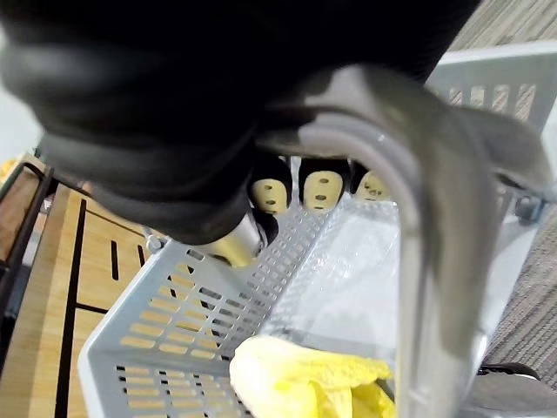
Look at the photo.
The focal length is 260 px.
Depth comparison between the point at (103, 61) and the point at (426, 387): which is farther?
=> The point at (426, 387)
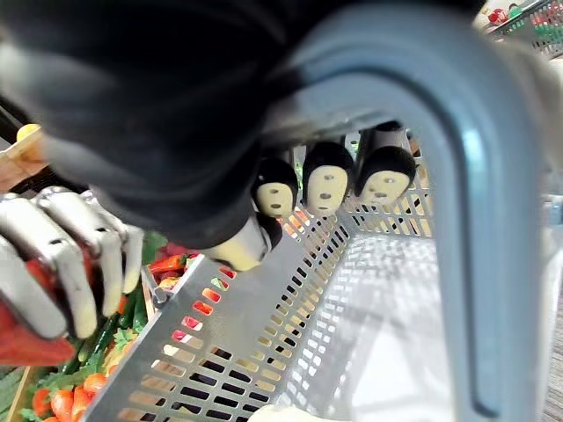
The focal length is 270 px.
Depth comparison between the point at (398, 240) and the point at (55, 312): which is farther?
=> The point at (398, 240)
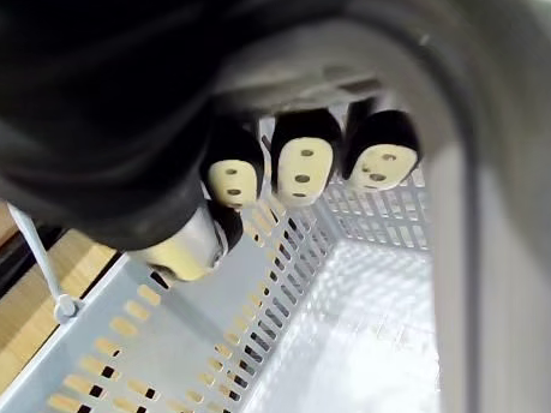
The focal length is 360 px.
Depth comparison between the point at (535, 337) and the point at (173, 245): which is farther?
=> The point at (173, 245)
